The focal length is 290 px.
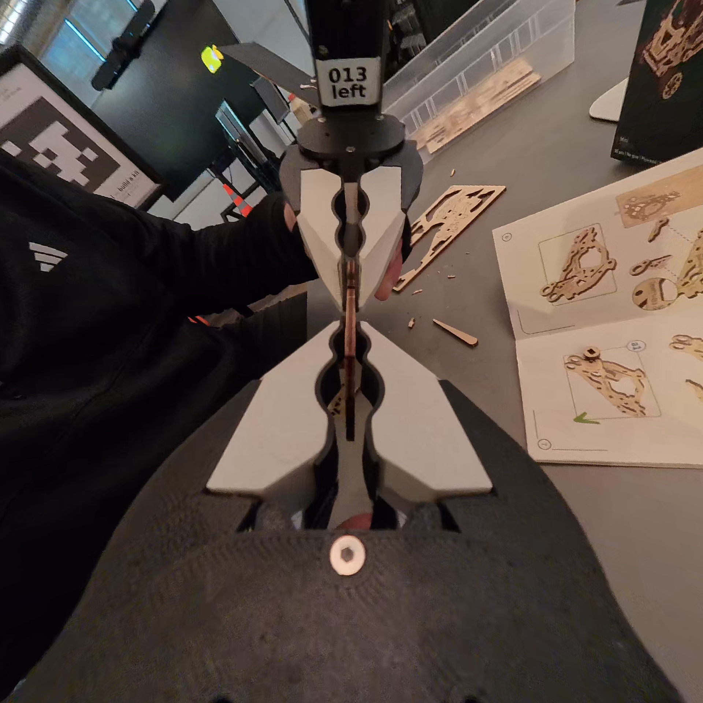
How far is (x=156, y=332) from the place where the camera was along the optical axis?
1.061ft

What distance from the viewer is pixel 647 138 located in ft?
0.715

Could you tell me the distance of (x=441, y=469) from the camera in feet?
0.222

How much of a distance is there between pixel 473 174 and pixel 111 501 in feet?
1.695

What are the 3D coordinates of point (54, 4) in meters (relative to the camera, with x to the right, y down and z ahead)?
(-3.070, -3.576, 3.044)

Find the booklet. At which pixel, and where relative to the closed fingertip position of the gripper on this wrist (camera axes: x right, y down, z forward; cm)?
(609,380), offset (14.6, 3.2, 1.5)

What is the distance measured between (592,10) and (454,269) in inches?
21.44

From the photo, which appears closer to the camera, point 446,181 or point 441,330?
point 441,330

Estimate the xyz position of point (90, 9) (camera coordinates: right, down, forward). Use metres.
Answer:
(-2.833, -3.717, 3.208)

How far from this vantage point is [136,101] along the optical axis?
2.879 m

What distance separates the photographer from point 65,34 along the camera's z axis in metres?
3.261

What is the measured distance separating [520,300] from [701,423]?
0.111 m

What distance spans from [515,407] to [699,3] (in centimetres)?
25.0

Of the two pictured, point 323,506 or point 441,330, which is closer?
point 323,506

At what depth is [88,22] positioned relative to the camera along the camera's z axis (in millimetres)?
3259

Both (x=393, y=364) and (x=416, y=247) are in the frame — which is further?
(x=416, y=247)

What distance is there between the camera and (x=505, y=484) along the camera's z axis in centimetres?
6.5

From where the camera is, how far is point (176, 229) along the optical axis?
1.351 ft
